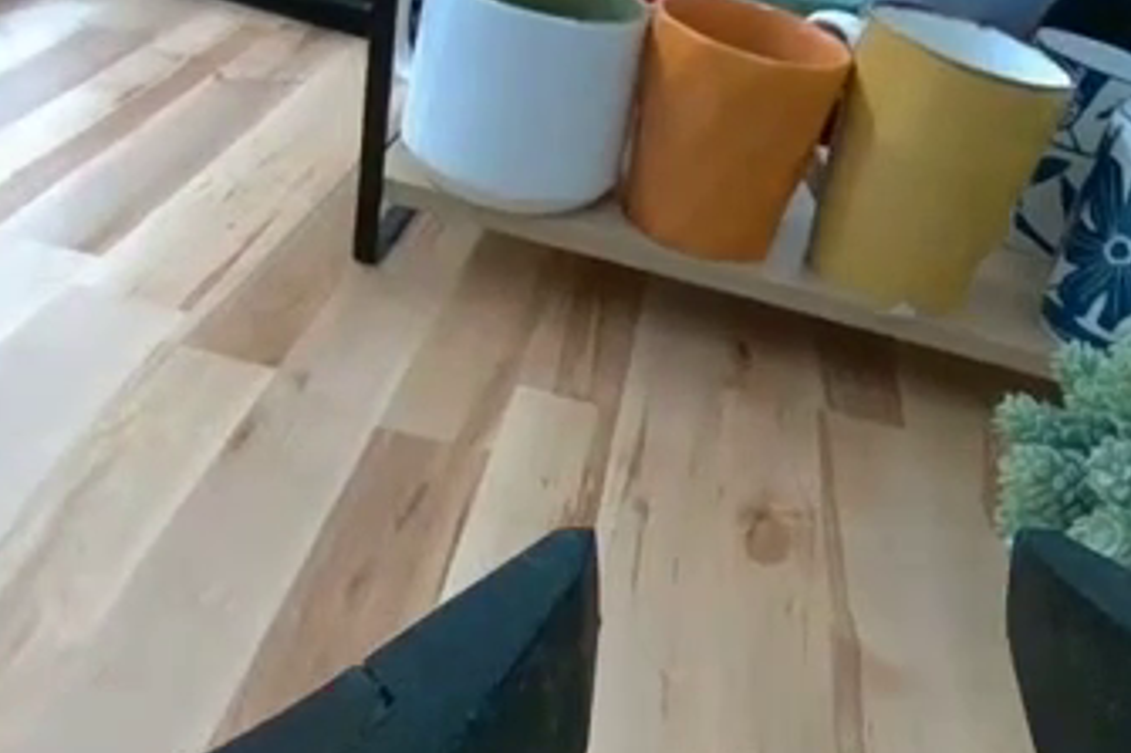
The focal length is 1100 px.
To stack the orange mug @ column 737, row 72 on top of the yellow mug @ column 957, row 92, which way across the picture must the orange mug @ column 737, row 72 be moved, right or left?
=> Right
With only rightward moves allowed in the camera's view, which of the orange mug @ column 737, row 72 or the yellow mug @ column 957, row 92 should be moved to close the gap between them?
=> The orange mug
